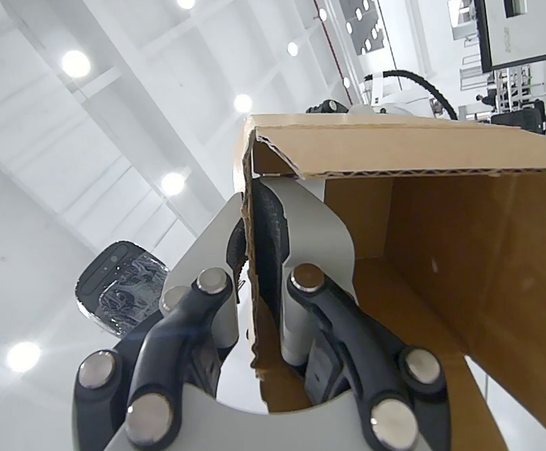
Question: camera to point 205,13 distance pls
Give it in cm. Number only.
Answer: 463.5

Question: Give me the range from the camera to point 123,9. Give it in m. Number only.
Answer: 3.801

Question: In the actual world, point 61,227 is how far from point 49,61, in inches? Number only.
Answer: 75.1

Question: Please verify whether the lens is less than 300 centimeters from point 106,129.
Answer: No

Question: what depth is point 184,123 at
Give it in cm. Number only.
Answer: 421.7

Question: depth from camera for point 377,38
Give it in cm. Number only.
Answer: 744.0

